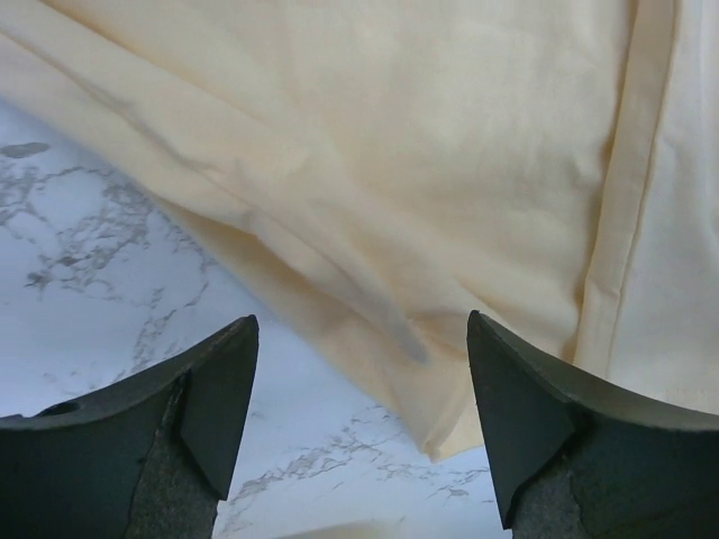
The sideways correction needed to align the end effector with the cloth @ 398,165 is 1.6 cm right.
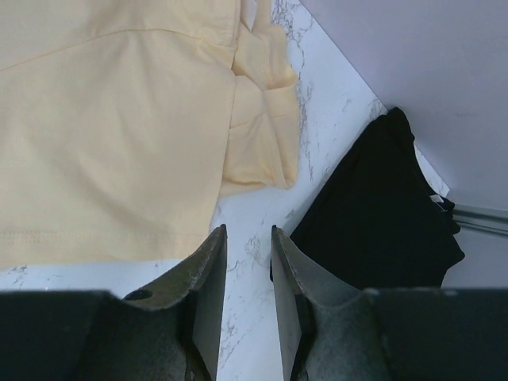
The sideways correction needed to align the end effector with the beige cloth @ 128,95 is 9.6 cm left.
